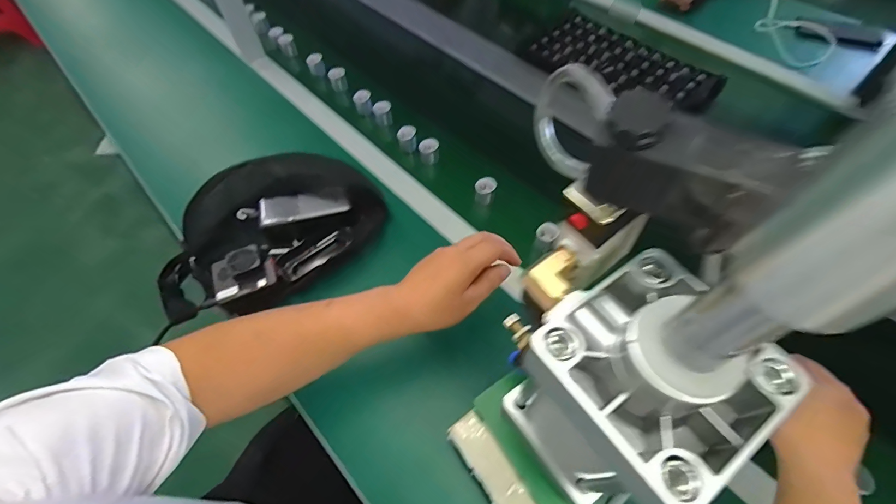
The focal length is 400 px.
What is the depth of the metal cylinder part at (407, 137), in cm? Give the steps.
Edges: (407, 125), (407, 153)
Physical size: about 5.0 cm
Apparent size = 153 - 125 = 28 px
Depth = focal length * physical size / apparent size = 400 * 5.0 / 28 = 71.4 cm
